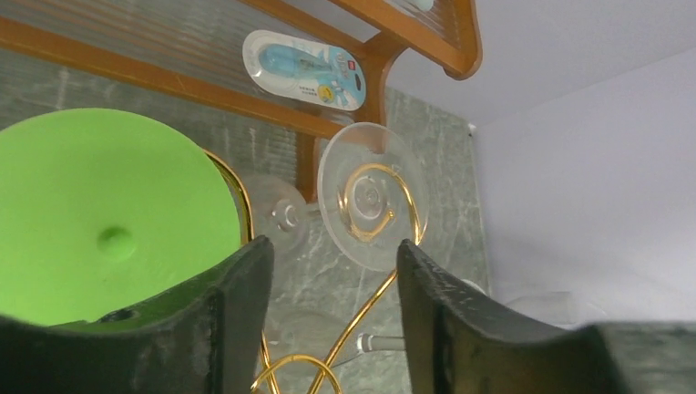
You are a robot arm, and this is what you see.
How far does point 250,18 lie from the point of view of this shot?
[a] 0.099 metres
[b] 0.157 metres
[c] 0.249 metres
[d] 0.395 metres
[d]
Determine whether point 581,225 or point 234,99 is closer to the camera.
[a] point 234,99
[b] point 581,225
[a]
point 374,116 further from lens than point 427,107
[a] Yes
[b] No
[b]
Which of point 179,197 and point 157,25 is at the greater distance from the camera?
[a] point 179,197
[b] point 157,25
[b]
